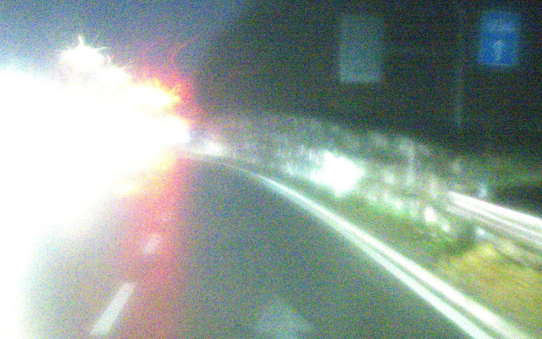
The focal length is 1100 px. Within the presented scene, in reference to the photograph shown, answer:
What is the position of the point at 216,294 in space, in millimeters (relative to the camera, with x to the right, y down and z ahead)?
(-537, 1206, 10782)

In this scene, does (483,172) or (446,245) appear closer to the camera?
(446,245)

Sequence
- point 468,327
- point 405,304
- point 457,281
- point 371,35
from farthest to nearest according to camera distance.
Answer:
point 371,35
point 457,281
point 405,304
point 468,327

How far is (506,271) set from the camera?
9746 millimetres

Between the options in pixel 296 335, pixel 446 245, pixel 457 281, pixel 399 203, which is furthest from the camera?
pixel 399 203

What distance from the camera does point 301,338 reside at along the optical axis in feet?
27.5

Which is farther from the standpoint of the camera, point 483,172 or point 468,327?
point 483,172

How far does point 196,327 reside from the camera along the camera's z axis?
8.92 meters

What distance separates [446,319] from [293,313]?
1.32m

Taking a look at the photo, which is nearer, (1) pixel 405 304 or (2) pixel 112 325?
(2) pixel 112 325

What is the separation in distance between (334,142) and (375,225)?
25.6 ft

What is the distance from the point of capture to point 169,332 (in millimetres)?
8669

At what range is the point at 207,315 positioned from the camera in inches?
364

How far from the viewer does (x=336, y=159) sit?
25364 mm

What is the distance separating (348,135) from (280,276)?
1355 centimetres

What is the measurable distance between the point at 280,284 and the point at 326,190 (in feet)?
55.0

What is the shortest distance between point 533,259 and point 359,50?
46.8ft

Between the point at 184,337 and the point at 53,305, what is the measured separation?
6.44ft

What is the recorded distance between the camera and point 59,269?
41.3 feet

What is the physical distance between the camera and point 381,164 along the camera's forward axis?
2525cm

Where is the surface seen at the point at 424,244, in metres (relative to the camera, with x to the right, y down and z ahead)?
(1.94, 0.95, 14.02)

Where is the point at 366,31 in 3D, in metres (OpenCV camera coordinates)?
(2.15, -3.07, 24.71)

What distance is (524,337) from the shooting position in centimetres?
813
